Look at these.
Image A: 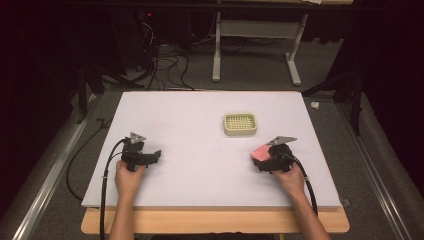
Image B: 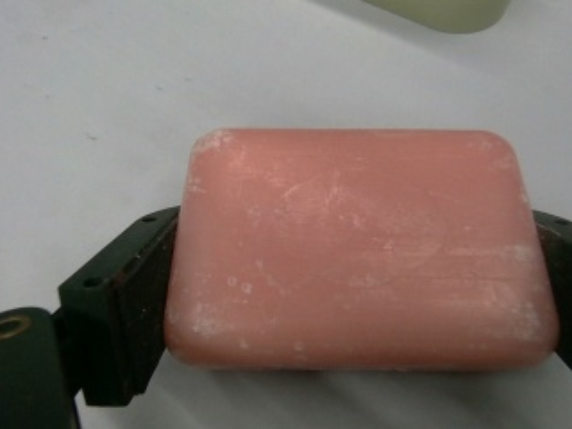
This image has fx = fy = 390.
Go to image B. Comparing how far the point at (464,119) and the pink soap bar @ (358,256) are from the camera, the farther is the point at (464,119).
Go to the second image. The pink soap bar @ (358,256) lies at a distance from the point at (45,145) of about 11.2cm.
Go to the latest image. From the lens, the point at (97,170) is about 12.4cm away.
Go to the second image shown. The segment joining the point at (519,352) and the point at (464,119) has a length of 8.2cm.
